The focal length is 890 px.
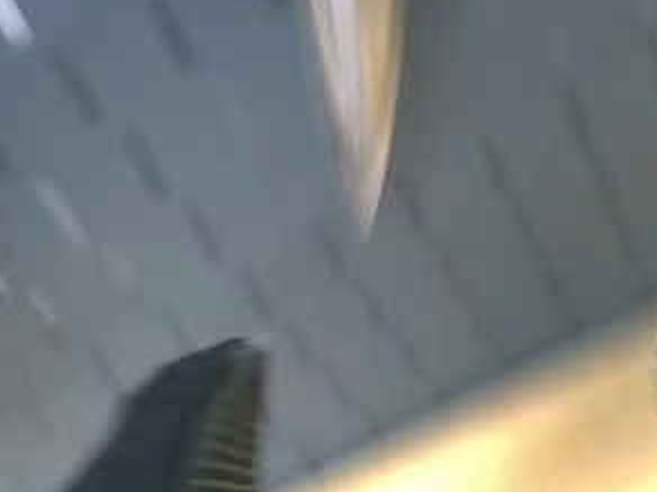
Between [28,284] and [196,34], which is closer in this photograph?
[196,34]

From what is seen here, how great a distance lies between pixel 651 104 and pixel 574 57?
2.8 cm

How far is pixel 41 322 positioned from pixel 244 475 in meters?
0.159

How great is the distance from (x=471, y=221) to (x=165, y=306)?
0.274ft

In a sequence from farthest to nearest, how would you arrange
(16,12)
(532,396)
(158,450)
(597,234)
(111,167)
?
1. (532,396)
2. (597,234)
3. (111,167)
4. (16,12)
5. (158,450)

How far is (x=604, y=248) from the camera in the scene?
0.248 meters

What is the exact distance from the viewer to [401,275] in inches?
9.59

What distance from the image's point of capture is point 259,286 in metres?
0.237

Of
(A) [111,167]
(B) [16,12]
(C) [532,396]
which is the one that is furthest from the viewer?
(C) [532,396]

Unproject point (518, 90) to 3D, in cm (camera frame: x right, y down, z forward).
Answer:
(4.5, -3.7, 21.0)

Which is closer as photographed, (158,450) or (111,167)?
(158,450)

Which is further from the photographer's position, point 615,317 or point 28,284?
point 615,317

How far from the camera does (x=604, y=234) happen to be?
9.64 inches

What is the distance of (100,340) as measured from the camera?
239mm

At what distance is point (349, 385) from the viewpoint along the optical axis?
26.9 centimetres

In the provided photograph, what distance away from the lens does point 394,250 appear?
0.237 meters

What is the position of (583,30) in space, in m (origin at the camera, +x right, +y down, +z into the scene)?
(0.059, -0.050, 0.202)

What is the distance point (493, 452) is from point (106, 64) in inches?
6.58

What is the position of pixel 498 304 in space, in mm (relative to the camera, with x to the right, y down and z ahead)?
(50, 17, 256)

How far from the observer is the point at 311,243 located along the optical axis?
23.1 centimetres

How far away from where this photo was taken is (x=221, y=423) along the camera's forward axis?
0.272 ft

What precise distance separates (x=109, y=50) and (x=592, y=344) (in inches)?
6.67

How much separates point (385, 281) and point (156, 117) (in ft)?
0.260
